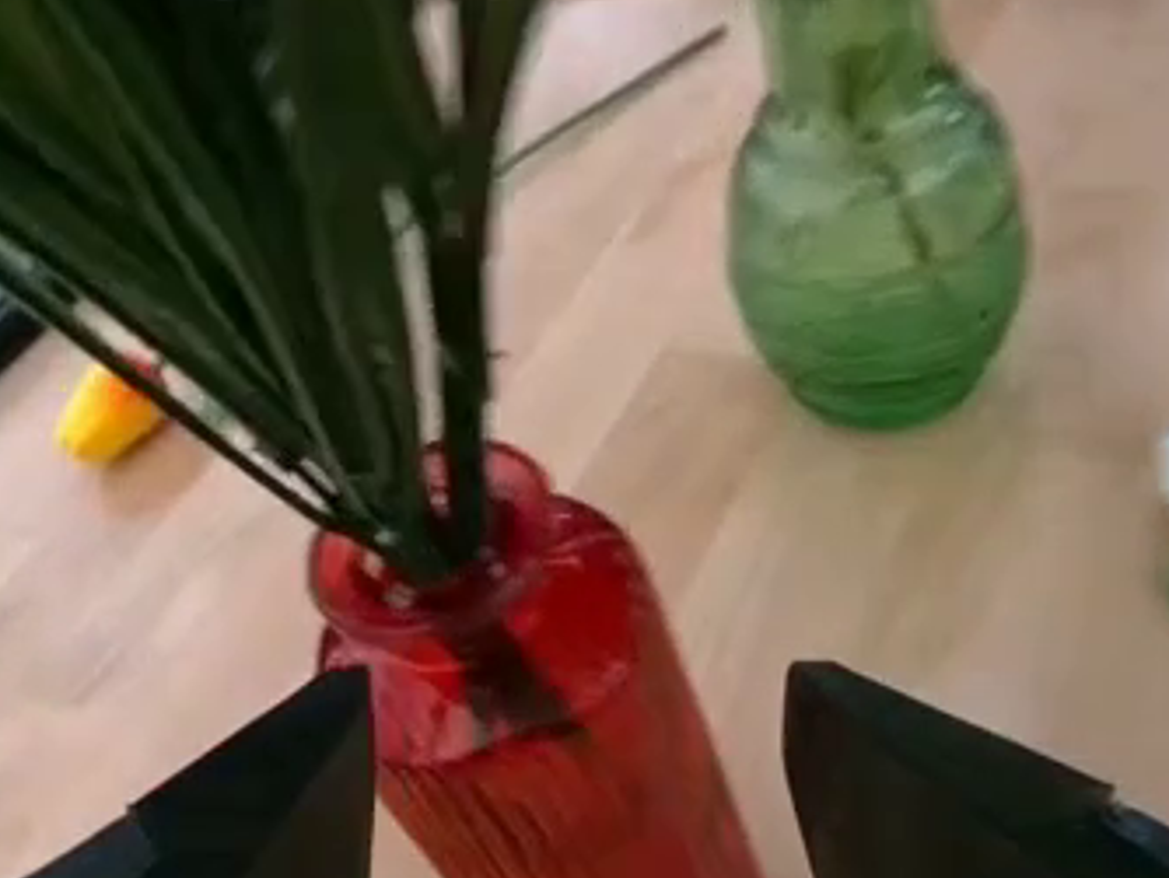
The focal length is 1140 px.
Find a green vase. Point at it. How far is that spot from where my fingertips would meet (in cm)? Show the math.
Where the fingertips would meet: pixel (572, 727), depth ~ 11.0 cm
Green vase: pixel (873, 180), depth ~ 26.5 cm
Forward = object depth - fingertip depth = 26.5 - 11.0 = 15.5 cm
Right of the fingertips ~ 8.5 cm
Down from the fingertips ~ -10.1 cm
Straight-line distance = sqrt(forward**2 + right**2 + down**2) = sqrt(15.5**2 + 8.5**2 + (-10.1)**2) = 20.4 cm
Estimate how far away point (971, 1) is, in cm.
44.8
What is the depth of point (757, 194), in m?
0.282
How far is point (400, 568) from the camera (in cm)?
13.5
